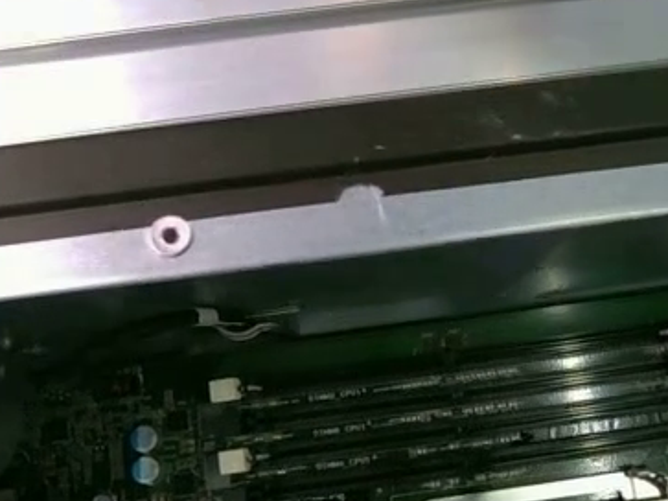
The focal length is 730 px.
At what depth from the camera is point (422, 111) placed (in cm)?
8.9

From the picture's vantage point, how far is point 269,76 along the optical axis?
0.28 meters

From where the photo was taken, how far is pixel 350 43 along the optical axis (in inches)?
11.05

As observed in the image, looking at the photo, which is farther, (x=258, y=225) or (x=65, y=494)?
(x=65, y=494)

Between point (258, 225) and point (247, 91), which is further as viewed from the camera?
point (247, 91)

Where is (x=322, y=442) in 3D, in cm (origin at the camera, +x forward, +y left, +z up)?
(22.3, 0.4, -5.8)

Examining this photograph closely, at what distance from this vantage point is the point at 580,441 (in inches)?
8.96

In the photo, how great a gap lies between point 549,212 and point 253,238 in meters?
0.04

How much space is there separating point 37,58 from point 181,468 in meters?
0.16

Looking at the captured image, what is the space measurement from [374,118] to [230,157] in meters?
0.02

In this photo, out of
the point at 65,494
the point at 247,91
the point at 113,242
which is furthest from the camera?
the point at 247,91

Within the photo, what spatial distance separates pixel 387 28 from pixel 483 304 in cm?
12.0

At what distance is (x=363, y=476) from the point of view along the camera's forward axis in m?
0.22

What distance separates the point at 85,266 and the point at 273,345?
14.9 cm

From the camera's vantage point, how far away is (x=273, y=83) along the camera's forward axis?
275mm

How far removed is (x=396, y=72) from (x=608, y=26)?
86 mm

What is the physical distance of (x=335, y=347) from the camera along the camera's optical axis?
9.09 inches

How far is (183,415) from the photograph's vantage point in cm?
22.3

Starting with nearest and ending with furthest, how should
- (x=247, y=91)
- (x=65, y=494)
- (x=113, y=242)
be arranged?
(x=113, y=242) < (x=65, y=494) < (x=247, y=91)

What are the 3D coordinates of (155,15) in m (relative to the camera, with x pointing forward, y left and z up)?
(0.279, 0.069, 0.091)

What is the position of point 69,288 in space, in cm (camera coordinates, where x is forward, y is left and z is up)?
(8.3, 3.1, -0.4)

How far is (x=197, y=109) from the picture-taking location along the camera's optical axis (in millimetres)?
270
